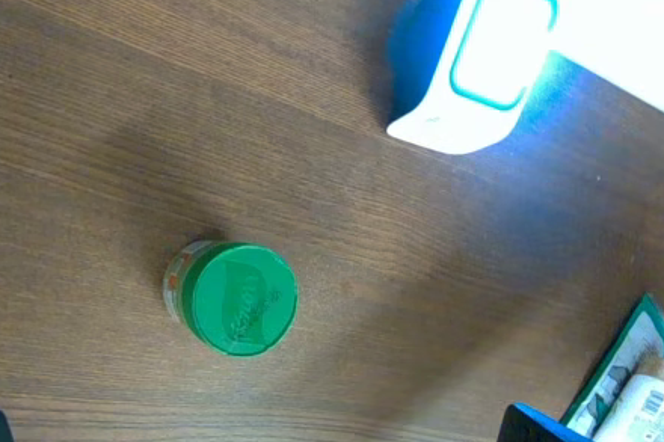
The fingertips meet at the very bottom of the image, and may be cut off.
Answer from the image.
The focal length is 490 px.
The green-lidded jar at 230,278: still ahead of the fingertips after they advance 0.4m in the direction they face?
no

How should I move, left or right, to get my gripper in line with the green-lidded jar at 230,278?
left

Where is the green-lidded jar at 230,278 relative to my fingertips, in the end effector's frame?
left 0.017m; down 0.058m; forward 0.173m

